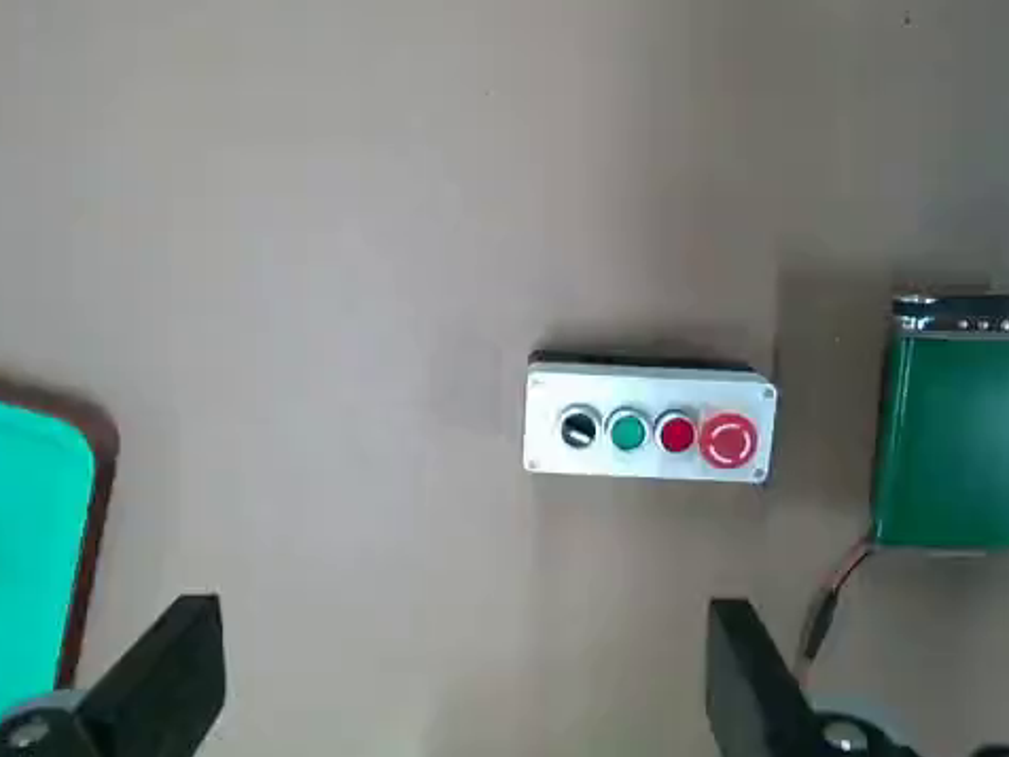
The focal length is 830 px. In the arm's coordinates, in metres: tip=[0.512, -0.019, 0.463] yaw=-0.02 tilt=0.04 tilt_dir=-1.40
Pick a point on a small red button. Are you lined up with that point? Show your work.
Small red button: at (730, 437)
Going straight down, the gripper lands at: (509, 309)
Offset right in the picture ≈ 0.148 m
Offset up in the picture ≈ -0.076 m
Picture right, in the arm's axes = (cos(yaw), sin(yaw)) = (cos(-0.02), sin(-0.02)) = (1.000, -0.020)
Picture up, in the arm's axes = (-sin(yaw), cos(yaw)) = (0.020, 1.000)
Move = offset right × picture right + offset up × picture up = 0.148 × (1.000, -0.020) + (-0.076) × (0.020, 1.000) = (0.146, -0.079) m
Goal = tip + move = (0.512, -0.019) + (0.146, -0.079) = (0.658, -0.098) m
Distance to move = √(0.146² + (-0.079)²) = 0.166 m
Lined up (within 0.02 m)? 0.166 ≥ 0.02, so no
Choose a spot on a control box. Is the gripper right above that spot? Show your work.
Control box: at (607, 418)
Going straight down, the gripper lands at: (509, 309)
Offset right in the picture ≈ 0.067 m
Offset up in the picture ≈ -0.067 m
Picture right, in the arm's axes = (cos(yaw), sin(yaw)) = (cos(-0.02), sin(-0.02)) = (1.000, -0.020)
Picture up, in the arm's axes = (-sin(yaw), cos(yaw)) = (0.020, 1.000)
Move = offset right × picture right + offset up × picture up = 0.067 × (1.000, -0.020) + (-0.067) × (0.020, 1.000) = (0.066, -0.068) m
Goal = tip + move = (0.512, -0.019) + (0.066, -0.068) = (0.578, -0.087) m
Distance to move = √(0.066² + (-0.068)²) = 0.095 m
Lined up (within 0.02 m)? 0.095 ≥ 0.02, so no
